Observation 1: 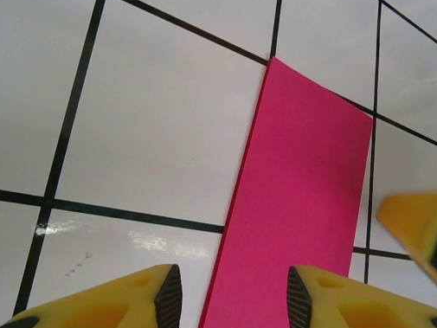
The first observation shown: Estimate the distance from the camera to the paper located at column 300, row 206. Approximately 205 mm.
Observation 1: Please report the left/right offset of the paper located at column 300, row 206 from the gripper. It comes to 41 mm to the right.
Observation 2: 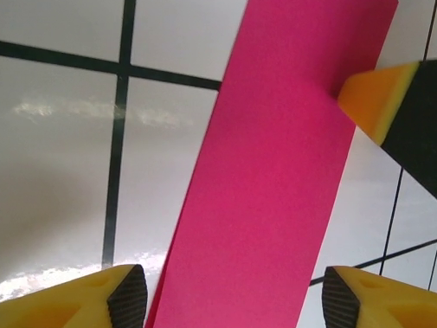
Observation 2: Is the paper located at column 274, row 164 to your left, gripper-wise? no
